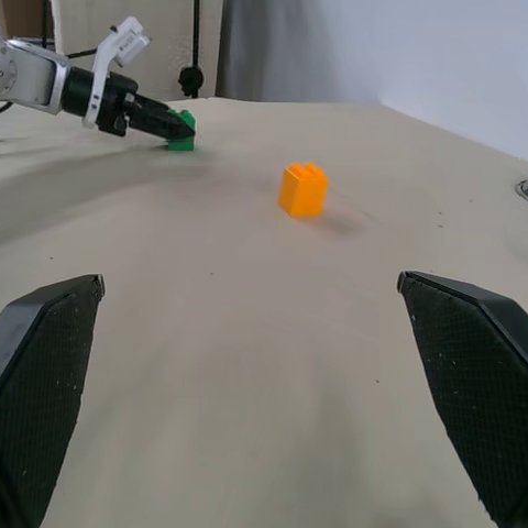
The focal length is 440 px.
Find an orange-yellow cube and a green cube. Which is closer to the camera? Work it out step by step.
Orange-yellow cube: pixel (301, 188), depth ≈ 39.7 cm
Green cube: pixel (182, 144), depth ≈ 52.2 cm
Depths: 39.7 < 52.2
Answer: orange-yellow cube
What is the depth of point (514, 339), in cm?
6.7
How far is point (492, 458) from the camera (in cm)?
7.0
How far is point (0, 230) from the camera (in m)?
0.35
